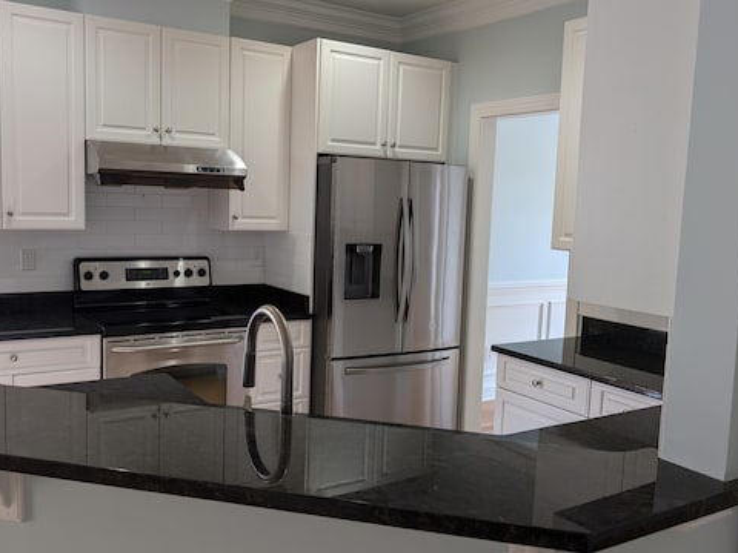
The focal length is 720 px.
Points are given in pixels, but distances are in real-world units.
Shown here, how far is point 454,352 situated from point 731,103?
319 centimetres

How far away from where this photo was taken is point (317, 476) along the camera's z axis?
43.5 inches

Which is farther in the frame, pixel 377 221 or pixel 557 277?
pixel 557 277

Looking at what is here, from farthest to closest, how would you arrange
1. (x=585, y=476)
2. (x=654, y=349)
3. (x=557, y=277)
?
(x=557, y=277) > (x=654, y=349) > (x=585, y=476)

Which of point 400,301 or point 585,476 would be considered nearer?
point 585,476

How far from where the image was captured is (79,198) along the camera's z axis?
353 centimetres

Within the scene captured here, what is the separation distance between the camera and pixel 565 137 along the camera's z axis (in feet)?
10.6

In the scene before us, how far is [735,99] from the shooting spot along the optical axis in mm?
1126

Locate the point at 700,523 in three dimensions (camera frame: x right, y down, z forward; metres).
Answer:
(0.52, 0.39, 1.13)

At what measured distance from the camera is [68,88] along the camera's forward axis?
11.3 feet

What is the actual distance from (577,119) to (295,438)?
2.38 meters

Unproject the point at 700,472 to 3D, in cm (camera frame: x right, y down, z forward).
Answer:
(55, 33, 121)

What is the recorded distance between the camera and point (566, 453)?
1.26 m

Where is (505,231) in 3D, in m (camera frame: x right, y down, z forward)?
(1.08, -0.36, 5.75)

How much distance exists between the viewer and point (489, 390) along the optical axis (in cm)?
588

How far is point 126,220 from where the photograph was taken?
3.98 meters

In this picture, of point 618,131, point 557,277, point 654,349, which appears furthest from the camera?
point 557,277

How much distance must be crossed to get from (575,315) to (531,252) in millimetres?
2379

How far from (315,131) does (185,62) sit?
2.46 feet

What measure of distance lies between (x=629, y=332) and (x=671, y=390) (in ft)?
7.19

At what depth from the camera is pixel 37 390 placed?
58.5 inches

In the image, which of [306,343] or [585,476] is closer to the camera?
[585,476]

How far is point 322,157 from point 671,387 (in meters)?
2.83
